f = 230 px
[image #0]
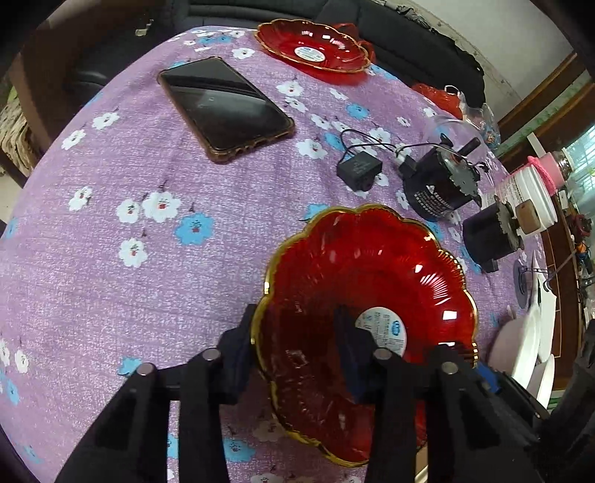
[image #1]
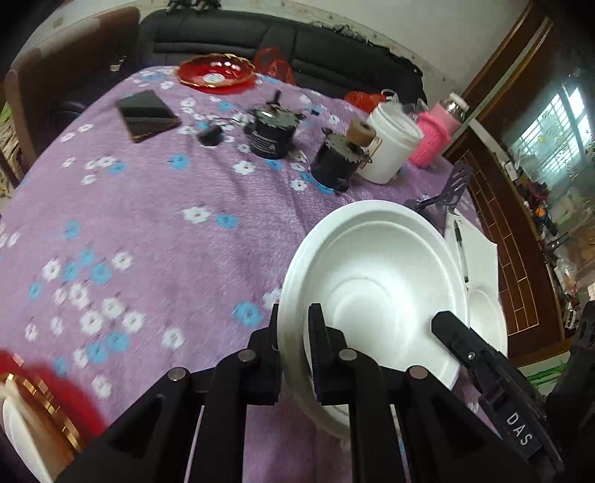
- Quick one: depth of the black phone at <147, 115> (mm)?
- about 251 mm
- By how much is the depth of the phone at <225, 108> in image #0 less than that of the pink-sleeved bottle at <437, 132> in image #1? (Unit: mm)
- 184 mm
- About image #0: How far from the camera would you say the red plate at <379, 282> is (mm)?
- about 153 mm
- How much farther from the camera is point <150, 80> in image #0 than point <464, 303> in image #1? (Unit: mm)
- 23 mm
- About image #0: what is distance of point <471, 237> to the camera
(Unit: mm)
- about 197 mm
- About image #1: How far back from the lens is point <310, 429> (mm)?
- about 157 mm
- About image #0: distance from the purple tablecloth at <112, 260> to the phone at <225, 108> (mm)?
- about 147 mm
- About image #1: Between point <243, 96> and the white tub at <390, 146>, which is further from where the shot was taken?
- point <243, 96>
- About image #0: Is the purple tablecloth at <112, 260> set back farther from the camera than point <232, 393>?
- yep
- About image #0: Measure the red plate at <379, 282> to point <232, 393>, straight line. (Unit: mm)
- about 123 mm
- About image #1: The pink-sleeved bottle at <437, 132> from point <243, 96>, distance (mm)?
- about 378 mm
